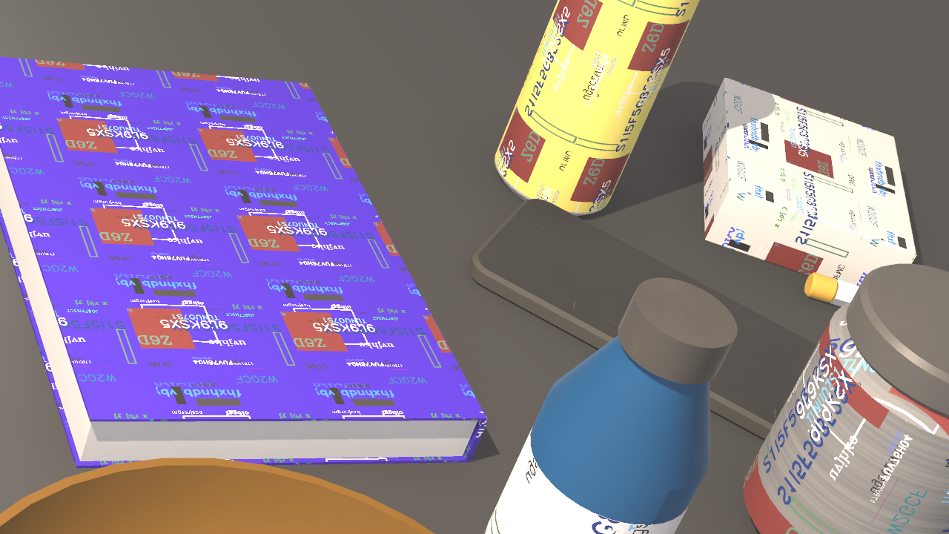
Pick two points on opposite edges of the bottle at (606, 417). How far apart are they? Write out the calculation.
True size ≈ 4.9 cm
Opposite edges: (549, 391), (709, 465)
Size in pixels = √((709 - 549)² + (465 - 391)²) = 176 px
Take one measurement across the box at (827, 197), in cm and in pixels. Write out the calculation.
True size ≈ 10.0 cm
Opposite edges: (703, 154), (910, 226)
Size in pixels = √((910 - 703)² + (226 - 154)²) = 219 px
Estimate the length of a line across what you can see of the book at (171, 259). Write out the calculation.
True size ≈ 14.1 cm
Opposite edges: (12, 262), (400, 257)
Size in pixels = √((400 - 12)² + (262 - 257)²) = 388 px
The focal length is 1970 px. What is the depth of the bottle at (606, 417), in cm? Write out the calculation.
Distance = focal length · true size / size in pixels = 1970 · 4.9 / 176 = 54.8 cm
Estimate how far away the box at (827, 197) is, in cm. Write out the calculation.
Distance = focal length · true size / size in pixels = 1970 · 10.0 / 219 = 90.0 cm
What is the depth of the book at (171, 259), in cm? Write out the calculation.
Distance = focal length · true size / size in pixels = 1970 · 14.1 / 388 = 71.6 cm
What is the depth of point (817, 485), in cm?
67.1
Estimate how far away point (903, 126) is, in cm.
102.4
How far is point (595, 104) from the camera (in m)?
0.80
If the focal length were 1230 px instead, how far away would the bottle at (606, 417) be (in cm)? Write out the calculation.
Distance = focal length · true size / size in pixels = 1230 · 4.9 / 176 = 34.2 cm
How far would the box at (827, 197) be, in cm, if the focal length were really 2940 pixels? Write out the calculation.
Distance = focal length · true size / size in pixels = 2940 · 10.0 / 219 = 134.2 cm
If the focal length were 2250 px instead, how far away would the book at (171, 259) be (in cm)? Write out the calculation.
Distance = focal length · true size / size in pixels = 2250 · 14.1 / 388 = 81.8 cm
